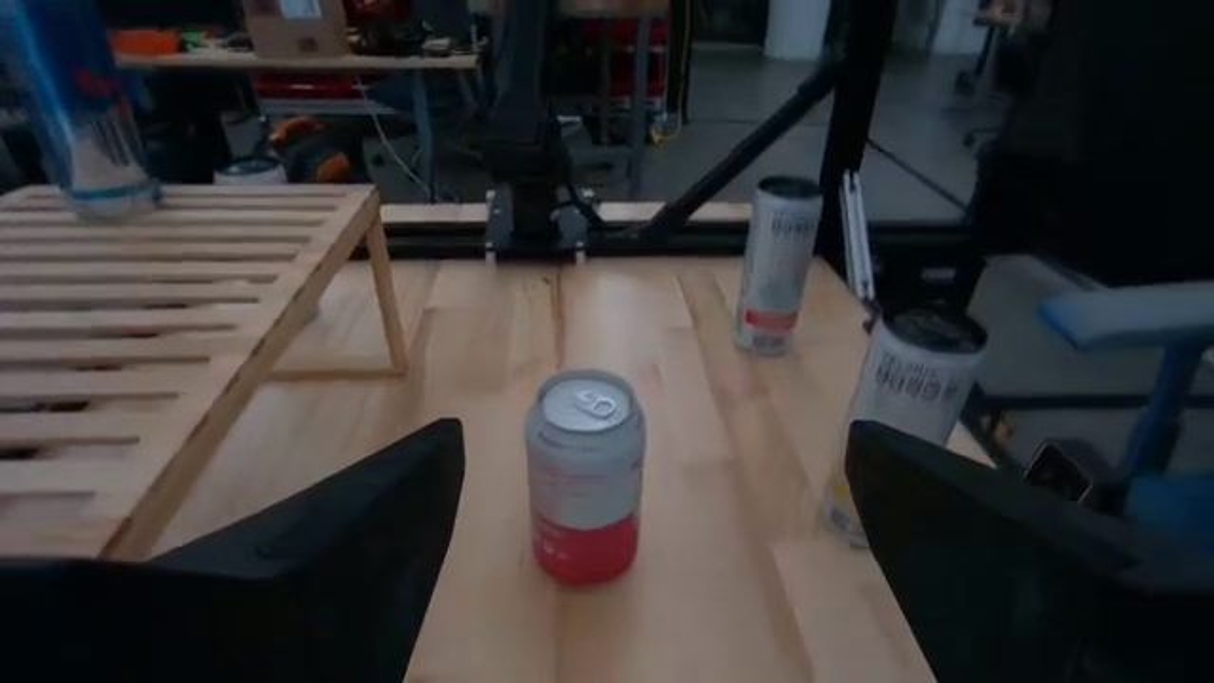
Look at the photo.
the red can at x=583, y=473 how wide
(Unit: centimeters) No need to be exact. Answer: 6 centimeters or so.
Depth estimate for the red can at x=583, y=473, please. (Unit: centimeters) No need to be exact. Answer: The red can at x=583, y=473 sits about 31 centimeters away.
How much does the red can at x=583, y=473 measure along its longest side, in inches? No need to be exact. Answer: I'd guess 5 inches.
